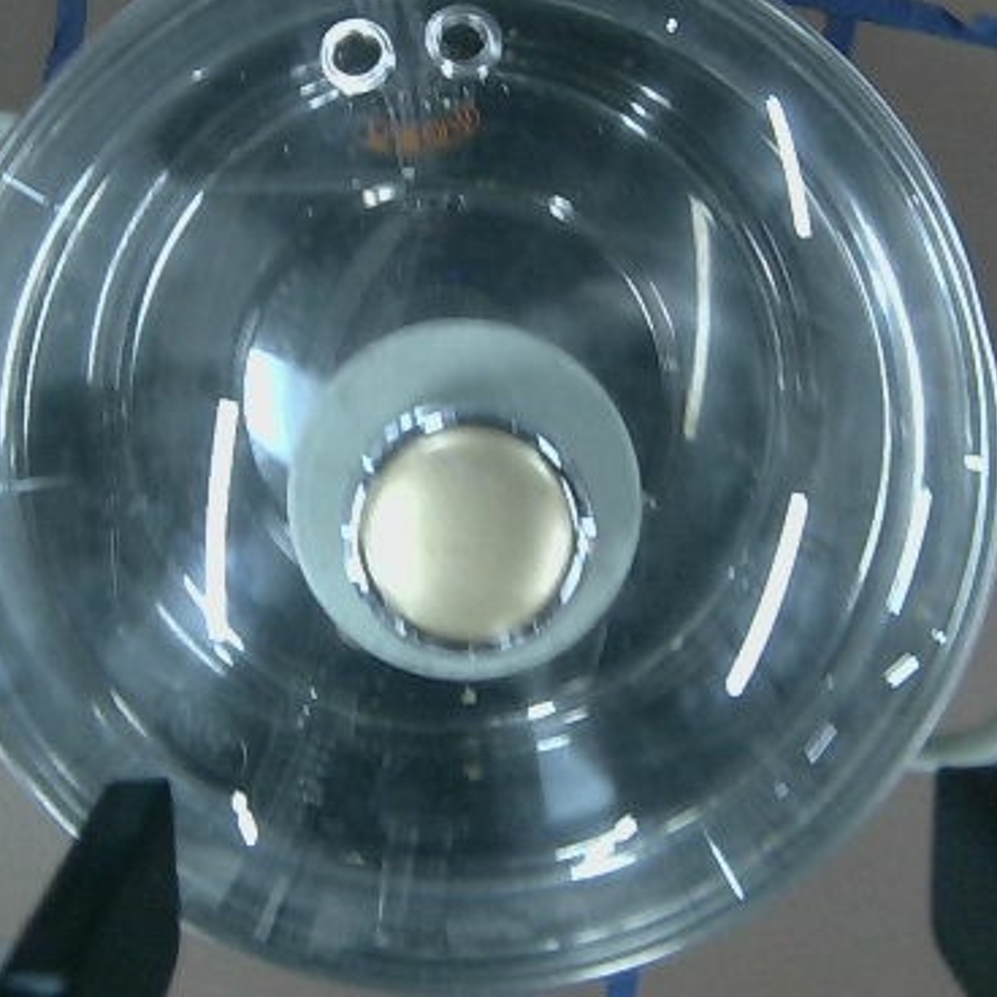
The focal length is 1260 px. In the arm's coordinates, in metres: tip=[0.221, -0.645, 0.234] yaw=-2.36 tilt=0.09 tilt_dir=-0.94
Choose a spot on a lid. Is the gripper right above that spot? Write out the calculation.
Lid: pixel (456, 413)
Going straight down, the gripper lands at: (516, 664)
Gap right in the picture ≈ -0.009 m
Gap up in the picture ≈ 0.045 m
Picture right, in the arm's axes = (cos(yaw), sin(yaw)) = (cos(-2.36), sin(-2.36)) = (-0.710, -0.704)
Picture up, in the arm's axes = (-sin(yaw), cos(yaw)) = (0.704, -0.710)
Move = gap right × picture right + gap up × picture up = -0.009 × (-0.710, -0.704) + 0.045 × (0.704, -0.710) = (0.038, -0.026) m
Goal = tip + move = (0.221, -0.645) + (0.038, -0.026) = (0.259, -0.671) m
Distance to move = √(0.038² + (-0.026)²) = 0.046 m
Lined up (within 0.02 m)? 0.046 ≥ 0.02, so no
